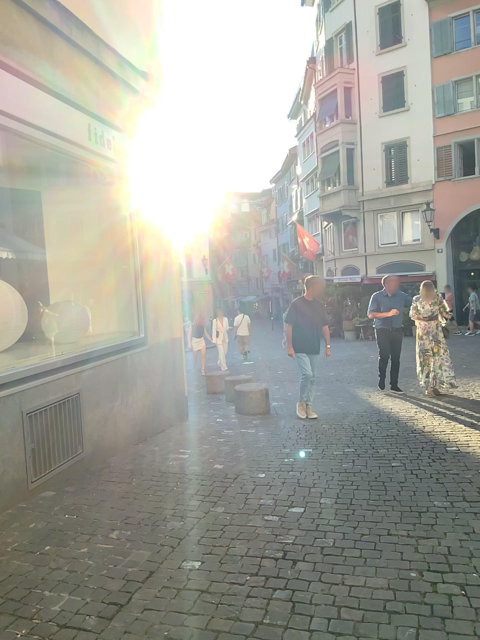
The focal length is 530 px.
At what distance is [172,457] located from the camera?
492cm

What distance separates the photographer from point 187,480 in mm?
4297

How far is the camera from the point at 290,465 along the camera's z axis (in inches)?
184

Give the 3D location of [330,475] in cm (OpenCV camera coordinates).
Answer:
(74, 132, 434)

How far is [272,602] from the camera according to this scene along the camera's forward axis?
2.48m

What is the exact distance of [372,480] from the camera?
4160 millimetres

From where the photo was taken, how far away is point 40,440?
4078 millimetres

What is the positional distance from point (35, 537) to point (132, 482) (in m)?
1.08

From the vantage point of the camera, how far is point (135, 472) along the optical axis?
446 centimetres

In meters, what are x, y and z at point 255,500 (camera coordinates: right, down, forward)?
(0.12, 1.34, 3.82)

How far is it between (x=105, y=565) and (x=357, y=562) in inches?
53.3

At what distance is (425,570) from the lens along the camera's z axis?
2.71 metres

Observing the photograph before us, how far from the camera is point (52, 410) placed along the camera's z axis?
4.25 metres

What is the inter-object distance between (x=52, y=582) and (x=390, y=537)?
6.15 ft

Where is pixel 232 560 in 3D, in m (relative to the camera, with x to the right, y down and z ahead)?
(-0.04, 1.35, 2.91)
